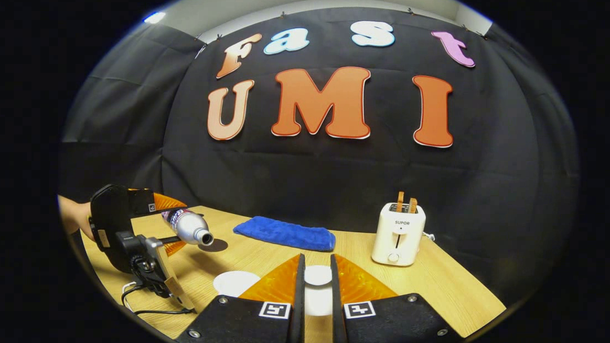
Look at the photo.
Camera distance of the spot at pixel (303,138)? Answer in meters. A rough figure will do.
The spot at pixel (303,138) sits about 0.64m away.

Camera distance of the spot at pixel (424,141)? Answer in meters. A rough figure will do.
The spot at pixel (424,141) sits about 0.46m away.

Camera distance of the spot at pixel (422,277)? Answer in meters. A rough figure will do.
The spot at pixel (422,277) sits about 0.27m away.

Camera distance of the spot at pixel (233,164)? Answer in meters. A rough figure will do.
The spot at pixel (233,164) sits about 0.75m away.

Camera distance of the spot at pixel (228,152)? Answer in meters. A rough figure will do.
The spot at pixel (228,152) sits about 0.76m away.

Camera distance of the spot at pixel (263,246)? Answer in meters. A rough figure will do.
The spot at pixel (263,246) sits about 0.49m away.

